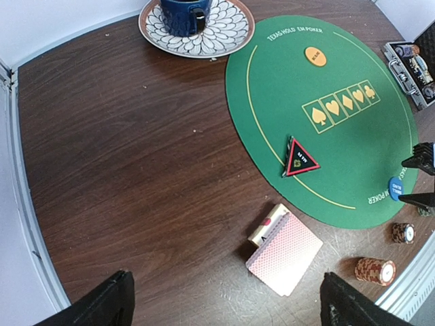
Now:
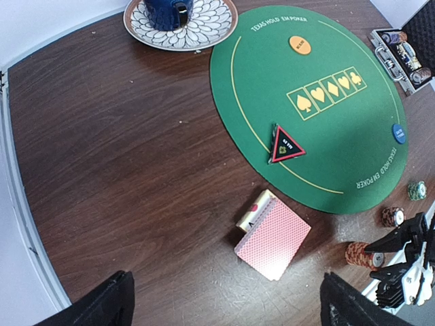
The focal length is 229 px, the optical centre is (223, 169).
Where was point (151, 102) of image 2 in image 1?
[165, 109]
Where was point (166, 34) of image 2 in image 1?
[181, 40]
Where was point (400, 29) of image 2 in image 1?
[413, 42]
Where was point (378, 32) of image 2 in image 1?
[391, 45]
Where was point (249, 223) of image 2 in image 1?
[262, 238]
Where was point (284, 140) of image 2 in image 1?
[299, 154]
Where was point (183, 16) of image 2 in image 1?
[201, 22]
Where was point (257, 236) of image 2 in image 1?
[269, 250]
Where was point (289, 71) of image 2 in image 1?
[305, 83]
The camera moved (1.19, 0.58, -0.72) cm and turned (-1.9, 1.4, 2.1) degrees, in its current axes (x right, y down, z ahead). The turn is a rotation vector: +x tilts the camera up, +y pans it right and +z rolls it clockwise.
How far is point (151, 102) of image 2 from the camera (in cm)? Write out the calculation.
In image 1: (165, 109)
Lens distortion: too large to triangulate
Depth by eye ≈ 33.0 cm
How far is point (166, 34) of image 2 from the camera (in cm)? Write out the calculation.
In image 1: (181, 40)
Lens distortion: too large to triangulate
Depth by eye ≈ 34.8 cm
